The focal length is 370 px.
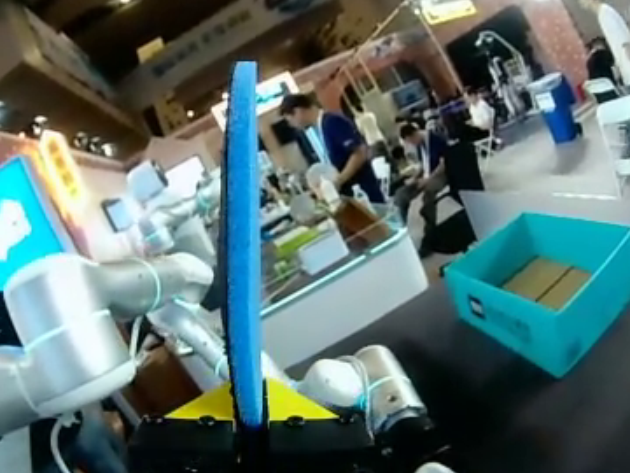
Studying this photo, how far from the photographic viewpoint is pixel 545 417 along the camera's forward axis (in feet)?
1.506

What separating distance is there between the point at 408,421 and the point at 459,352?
287 millimetres

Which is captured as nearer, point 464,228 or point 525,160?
point 464,228

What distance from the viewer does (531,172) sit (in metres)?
3.645

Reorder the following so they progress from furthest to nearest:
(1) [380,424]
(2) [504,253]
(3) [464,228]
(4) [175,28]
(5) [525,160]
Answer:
(4) [175,28] > (5) [525,160] > (3) [464,228] > (2) [504,253] > (1) [380,424]

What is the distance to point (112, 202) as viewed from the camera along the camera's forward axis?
551.1 cm

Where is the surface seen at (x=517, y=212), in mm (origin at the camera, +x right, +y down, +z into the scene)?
(901, -106, 1456)

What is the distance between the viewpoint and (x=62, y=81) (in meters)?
4.140

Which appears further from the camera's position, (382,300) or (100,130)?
(100,130)

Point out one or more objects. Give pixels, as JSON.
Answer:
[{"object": "insole", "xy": [244, 218]}]

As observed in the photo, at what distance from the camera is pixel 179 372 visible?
5.925 ft

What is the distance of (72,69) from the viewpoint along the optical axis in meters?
4.549

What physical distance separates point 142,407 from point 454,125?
5618 millimetres

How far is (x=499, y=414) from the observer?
0.523 meters

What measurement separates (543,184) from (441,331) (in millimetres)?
3171

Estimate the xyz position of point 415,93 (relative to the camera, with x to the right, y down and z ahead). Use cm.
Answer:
(192.4, -259.4, 628.1)

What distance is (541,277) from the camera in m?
0.795

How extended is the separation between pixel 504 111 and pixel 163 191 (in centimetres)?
616.1
